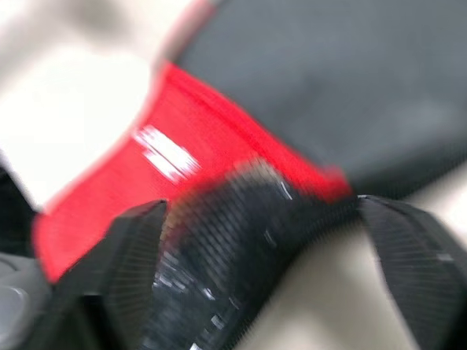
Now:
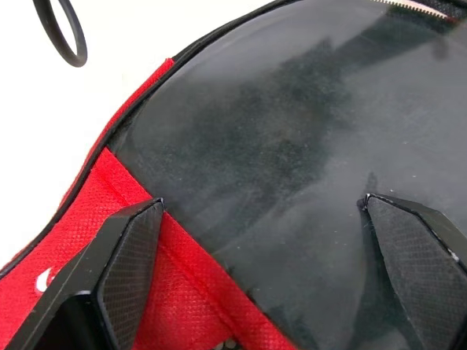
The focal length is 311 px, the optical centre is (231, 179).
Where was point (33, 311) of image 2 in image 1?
on the gripper
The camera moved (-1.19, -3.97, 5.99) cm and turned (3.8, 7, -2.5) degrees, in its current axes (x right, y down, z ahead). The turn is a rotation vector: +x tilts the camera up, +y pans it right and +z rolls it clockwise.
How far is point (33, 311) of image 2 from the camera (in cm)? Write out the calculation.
In image 1: it moves with the camera, so can't triangulate
Estimated depth ≈ 5.7 cm
